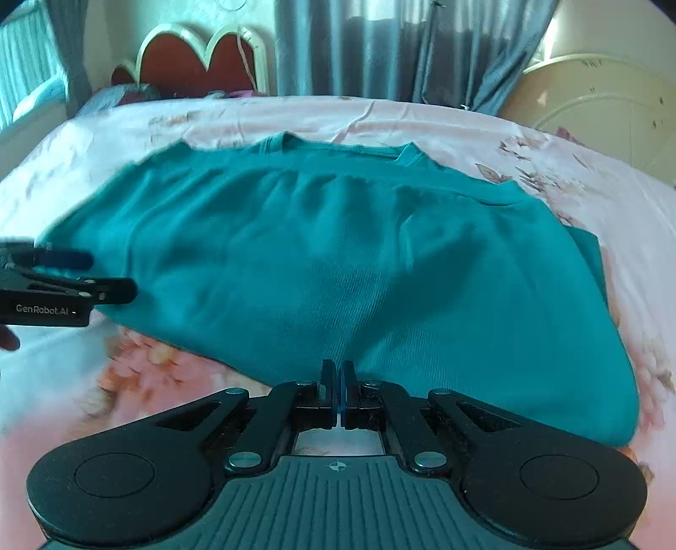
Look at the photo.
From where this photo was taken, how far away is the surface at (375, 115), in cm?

41 centimetres

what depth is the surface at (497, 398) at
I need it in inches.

6 inches

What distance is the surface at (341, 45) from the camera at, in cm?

115 centimetres

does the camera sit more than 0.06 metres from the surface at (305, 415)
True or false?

True

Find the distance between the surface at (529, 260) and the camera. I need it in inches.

8 inches

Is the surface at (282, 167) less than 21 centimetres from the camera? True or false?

False

